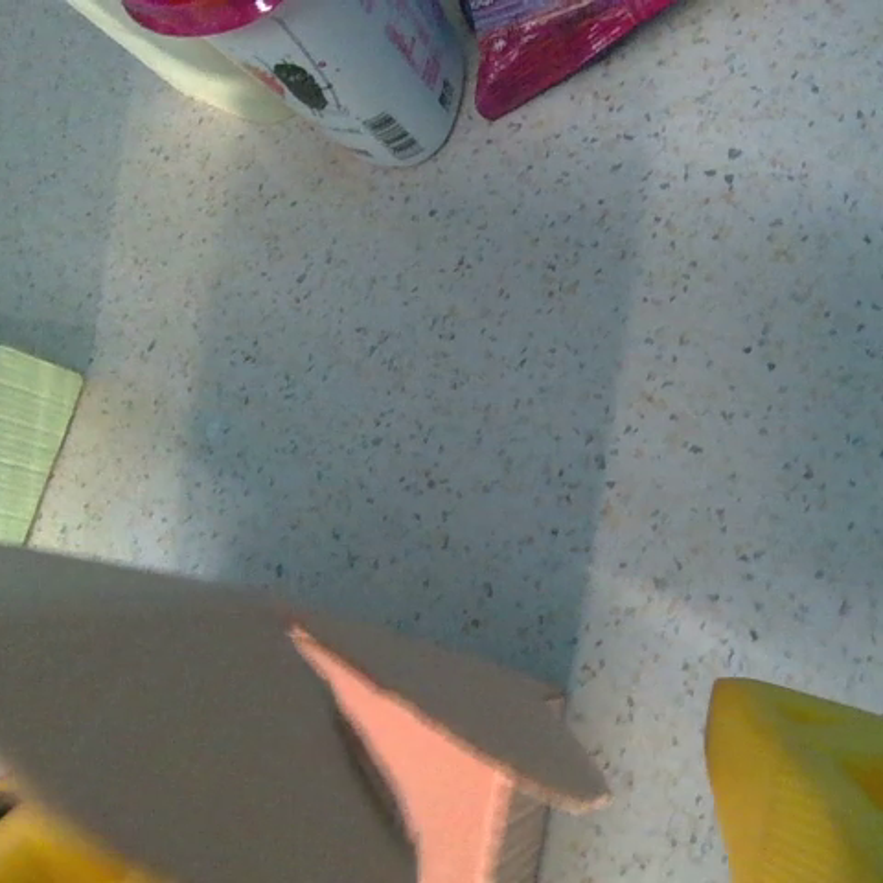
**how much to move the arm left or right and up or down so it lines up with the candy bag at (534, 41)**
0.2 inches right; 3.5 inches up

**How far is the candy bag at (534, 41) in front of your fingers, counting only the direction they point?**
around 8.4 inches

